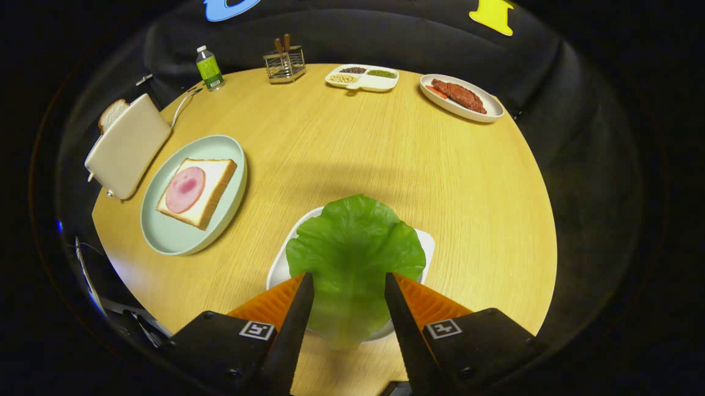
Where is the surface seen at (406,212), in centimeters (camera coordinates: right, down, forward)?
(6.1, 1.9, 22.2)

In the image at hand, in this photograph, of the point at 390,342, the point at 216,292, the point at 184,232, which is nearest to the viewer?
the point at 390,342

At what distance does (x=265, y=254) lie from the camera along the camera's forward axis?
0.655ft

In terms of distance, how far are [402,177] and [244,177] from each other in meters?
0.200

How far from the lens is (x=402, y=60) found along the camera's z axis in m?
0.452

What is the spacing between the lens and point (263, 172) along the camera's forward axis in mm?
261

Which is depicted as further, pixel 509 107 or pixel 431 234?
pixel 509 107

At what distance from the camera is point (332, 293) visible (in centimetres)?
14.2

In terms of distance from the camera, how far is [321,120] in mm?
314

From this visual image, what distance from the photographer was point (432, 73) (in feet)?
1.544

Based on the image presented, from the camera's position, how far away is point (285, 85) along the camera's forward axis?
1.325 feet

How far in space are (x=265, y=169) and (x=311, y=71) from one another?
1.325 feet

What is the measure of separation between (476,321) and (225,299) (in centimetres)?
23.8

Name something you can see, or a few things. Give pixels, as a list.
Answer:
- cream toaster (127, 144)
- green bottle (209, 68)
- big green leaf (356, 245)
- pale green plate (170, 239)

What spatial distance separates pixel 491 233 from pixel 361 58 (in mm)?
624

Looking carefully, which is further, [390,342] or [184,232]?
[184,232]

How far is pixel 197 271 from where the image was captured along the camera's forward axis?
180 mm

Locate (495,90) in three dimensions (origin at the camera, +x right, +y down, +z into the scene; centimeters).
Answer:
(49.1, -42.6, 45.7)
